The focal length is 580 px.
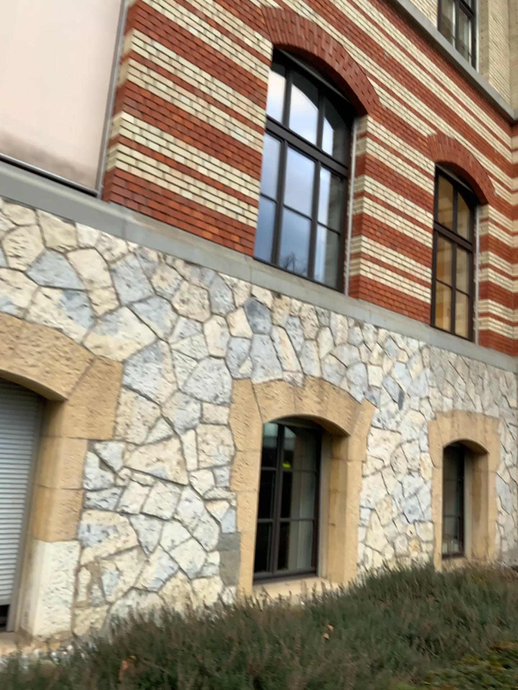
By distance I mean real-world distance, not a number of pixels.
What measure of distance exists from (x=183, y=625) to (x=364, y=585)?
1.68m

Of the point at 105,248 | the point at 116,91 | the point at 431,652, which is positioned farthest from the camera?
the point at 116,91

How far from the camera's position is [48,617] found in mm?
3848

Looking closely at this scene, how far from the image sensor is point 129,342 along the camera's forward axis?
4.51m

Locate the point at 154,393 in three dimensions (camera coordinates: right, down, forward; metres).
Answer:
(-0.83, 0.45, 4.59)

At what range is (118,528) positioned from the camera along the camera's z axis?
4.29m

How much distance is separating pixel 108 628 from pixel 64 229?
8.67 feet

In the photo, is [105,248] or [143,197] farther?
[143,197]

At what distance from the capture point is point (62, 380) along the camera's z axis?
407 cm

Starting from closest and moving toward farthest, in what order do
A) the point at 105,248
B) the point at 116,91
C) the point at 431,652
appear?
1. the point at 431,652
2. the point at 105,248
3. the point at 116,91

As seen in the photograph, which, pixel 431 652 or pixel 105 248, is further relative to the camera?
pixel 105 248

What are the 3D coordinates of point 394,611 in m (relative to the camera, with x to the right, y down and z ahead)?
(0.91, 1.83, 3.85)

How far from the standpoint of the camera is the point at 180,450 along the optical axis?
472 cm

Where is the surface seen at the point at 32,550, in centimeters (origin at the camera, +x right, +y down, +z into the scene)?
(-152, 143, 388)

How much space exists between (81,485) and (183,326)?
4.94ft

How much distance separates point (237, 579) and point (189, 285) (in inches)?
99.5

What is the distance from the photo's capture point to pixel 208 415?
4902 millimetres

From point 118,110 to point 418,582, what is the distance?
4.52 meters

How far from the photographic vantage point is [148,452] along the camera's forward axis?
4.53 meters

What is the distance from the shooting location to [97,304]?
4.32m

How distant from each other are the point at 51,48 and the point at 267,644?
4.48 m

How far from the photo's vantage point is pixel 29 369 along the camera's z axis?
3961mm
